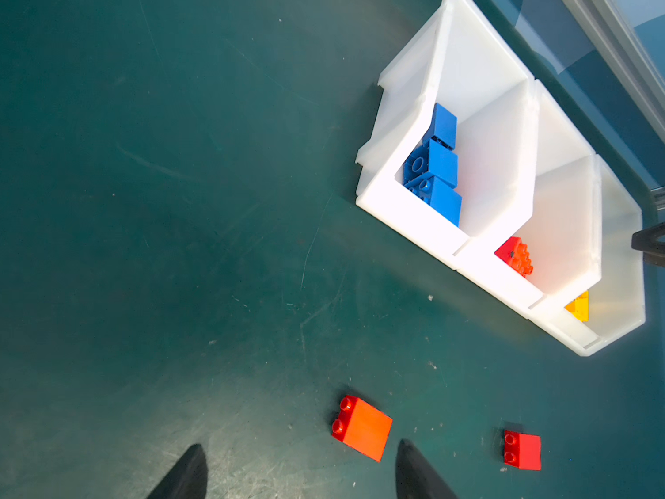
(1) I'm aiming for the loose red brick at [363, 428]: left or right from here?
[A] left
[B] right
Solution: [B] right
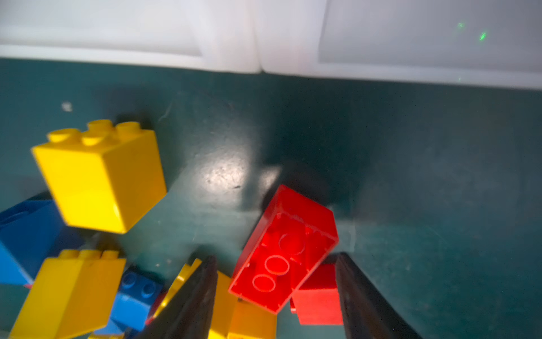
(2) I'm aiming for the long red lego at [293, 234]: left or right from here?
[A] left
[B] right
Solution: [B] right
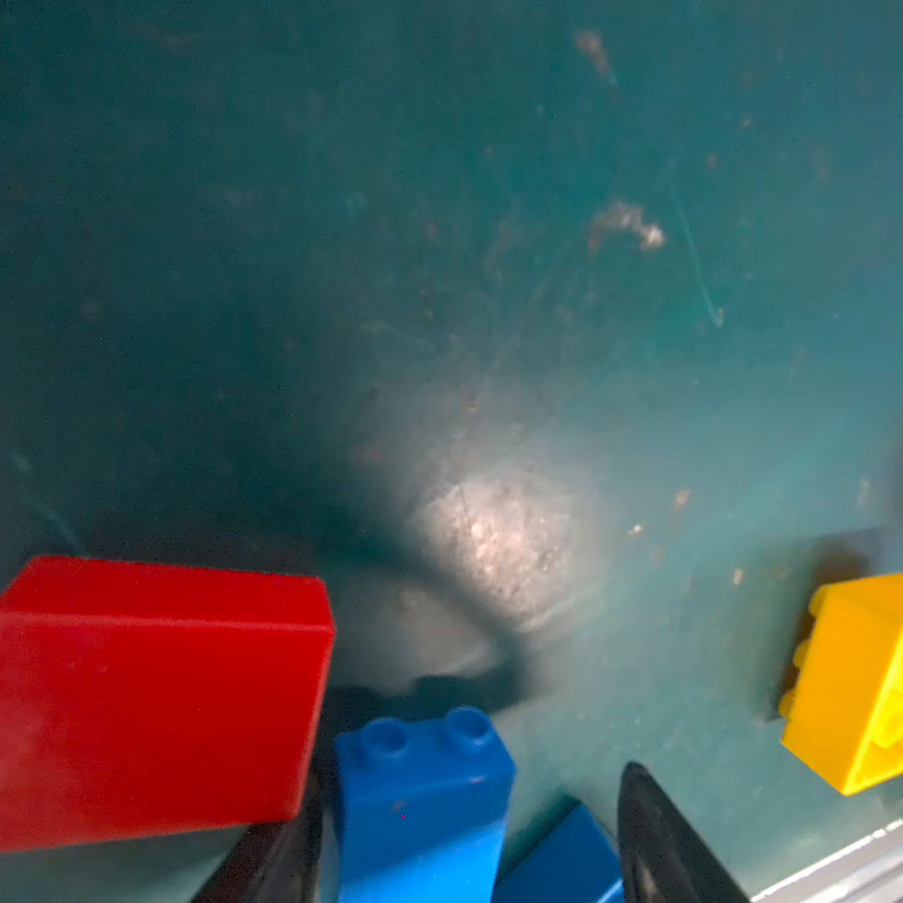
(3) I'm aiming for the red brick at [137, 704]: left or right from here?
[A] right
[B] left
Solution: [B] left
